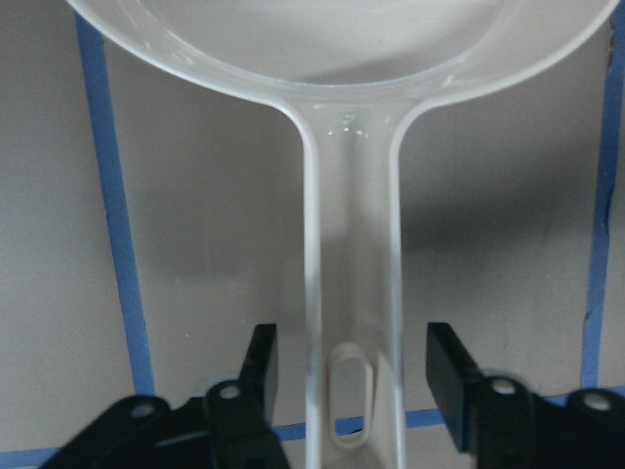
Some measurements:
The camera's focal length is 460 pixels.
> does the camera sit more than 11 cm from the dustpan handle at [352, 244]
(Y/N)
Y
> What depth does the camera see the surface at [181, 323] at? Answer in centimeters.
22.3 cm
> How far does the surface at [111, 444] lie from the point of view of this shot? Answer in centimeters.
8.9 cm
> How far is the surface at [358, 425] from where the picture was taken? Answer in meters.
0.243 m
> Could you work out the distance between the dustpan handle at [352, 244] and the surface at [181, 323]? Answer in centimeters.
10.6 cm
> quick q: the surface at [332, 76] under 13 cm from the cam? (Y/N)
N
